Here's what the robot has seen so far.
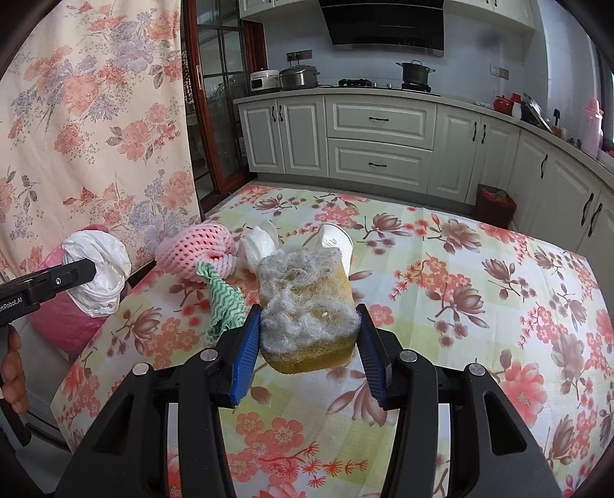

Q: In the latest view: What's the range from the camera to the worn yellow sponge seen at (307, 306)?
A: Around 110 mm.
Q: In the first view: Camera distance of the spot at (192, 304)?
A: I'd estimate 267 mm.
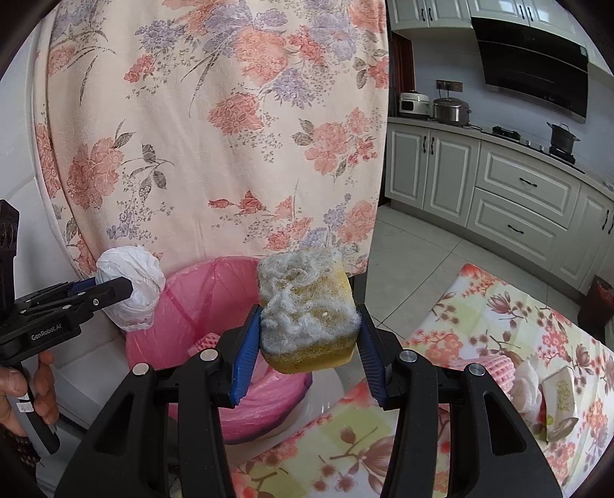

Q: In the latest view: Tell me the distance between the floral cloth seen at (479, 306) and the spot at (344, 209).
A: 366 mm or so.
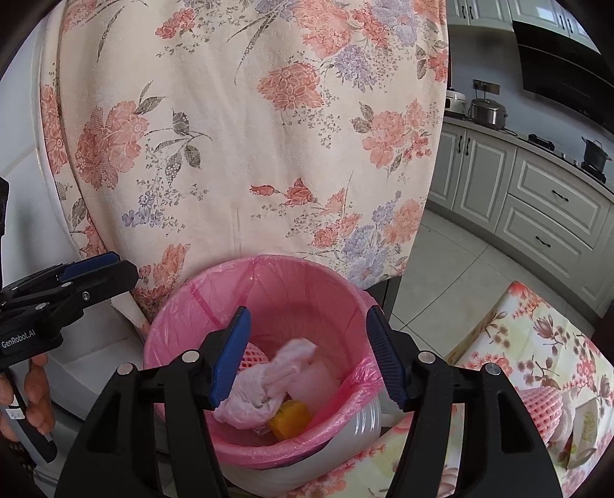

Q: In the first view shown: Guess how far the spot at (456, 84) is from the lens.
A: Estimated at 1218 mm.
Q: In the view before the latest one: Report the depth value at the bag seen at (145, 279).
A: I'd say 167 mm.
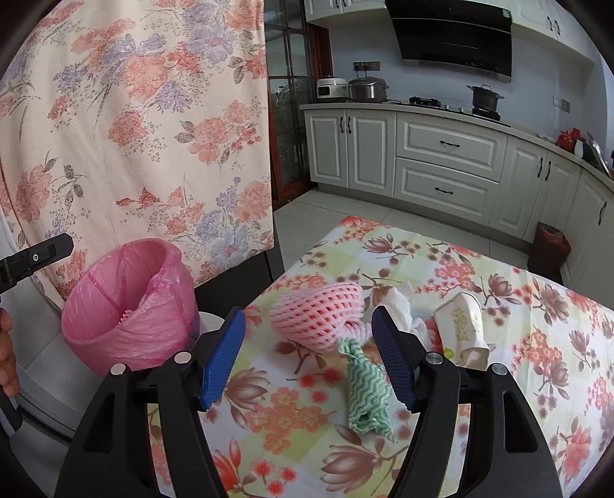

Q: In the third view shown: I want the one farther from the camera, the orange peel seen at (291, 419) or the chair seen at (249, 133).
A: The chair.
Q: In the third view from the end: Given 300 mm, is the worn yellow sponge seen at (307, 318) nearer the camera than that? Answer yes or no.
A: yes
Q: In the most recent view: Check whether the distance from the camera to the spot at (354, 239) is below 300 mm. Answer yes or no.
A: no
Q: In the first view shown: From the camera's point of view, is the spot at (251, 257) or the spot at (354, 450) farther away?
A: I'd go with the spot at (251, 257).
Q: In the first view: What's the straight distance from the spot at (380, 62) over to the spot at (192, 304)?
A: About 2093 mm apart.
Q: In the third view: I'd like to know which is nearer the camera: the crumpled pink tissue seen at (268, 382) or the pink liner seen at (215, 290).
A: That's the crumpled pink tissue.
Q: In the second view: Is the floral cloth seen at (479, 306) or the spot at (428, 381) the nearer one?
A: The spot at (428, 381) is the nearer one.
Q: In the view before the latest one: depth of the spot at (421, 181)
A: Depth: 482 mm.
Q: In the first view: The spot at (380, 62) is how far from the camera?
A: Depth: 1381 mm.
